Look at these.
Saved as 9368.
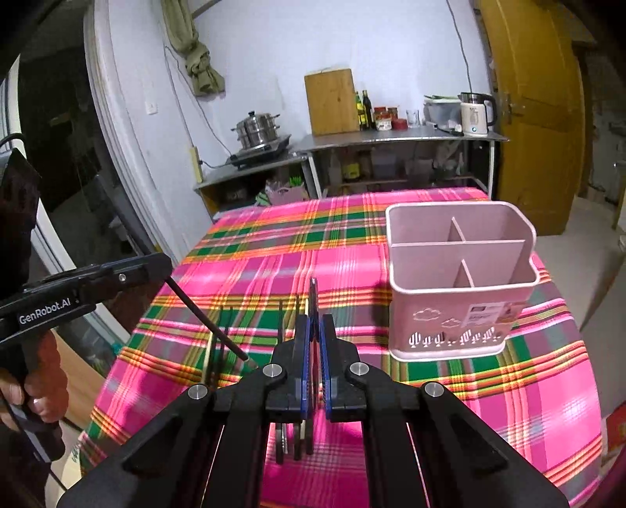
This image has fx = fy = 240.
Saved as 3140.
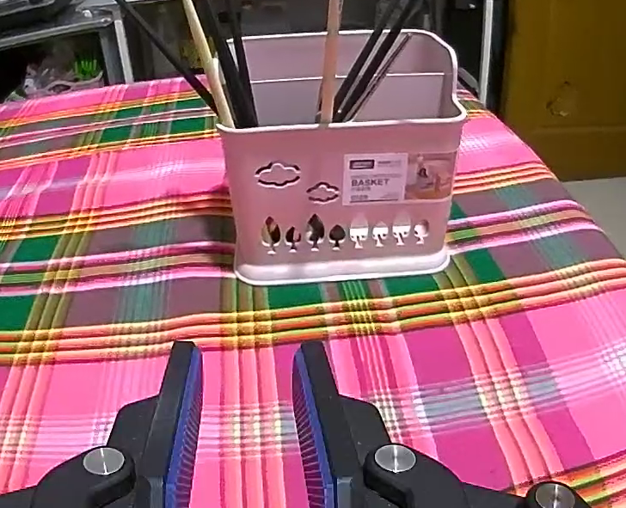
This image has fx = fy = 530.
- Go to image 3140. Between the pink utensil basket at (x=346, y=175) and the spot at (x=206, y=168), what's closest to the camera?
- The pink utensil basket at (x=346, y=175)
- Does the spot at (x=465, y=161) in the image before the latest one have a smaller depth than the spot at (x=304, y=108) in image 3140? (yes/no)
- No
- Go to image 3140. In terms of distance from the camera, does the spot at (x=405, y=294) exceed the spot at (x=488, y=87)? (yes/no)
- No
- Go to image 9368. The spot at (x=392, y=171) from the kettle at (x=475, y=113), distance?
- About 2.3 feet
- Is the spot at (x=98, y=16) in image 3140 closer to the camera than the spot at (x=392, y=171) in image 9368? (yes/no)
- Yes
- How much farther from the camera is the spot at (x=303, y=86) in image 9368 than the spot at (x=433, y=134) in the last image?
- 3.2 feet
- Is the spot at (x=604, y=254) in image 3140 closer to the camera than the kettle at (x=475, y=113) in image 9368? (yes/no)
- Yes
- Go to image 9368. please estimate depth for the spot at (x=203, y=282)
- About 1.5 feet
